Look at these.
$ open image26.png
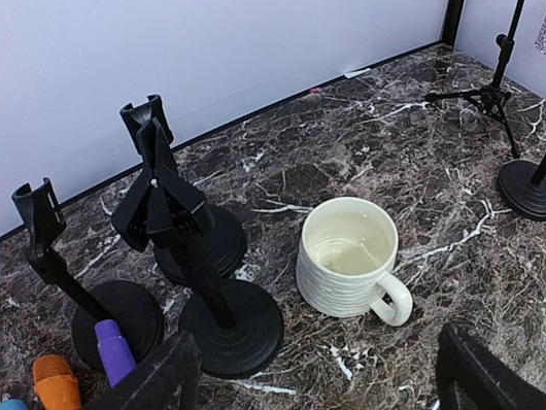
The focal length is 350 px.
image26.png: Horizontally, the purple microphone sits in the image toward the left.
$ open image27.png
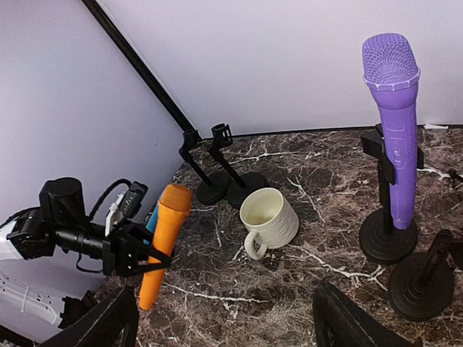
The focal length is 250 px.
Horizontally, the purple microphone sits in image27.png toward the right.
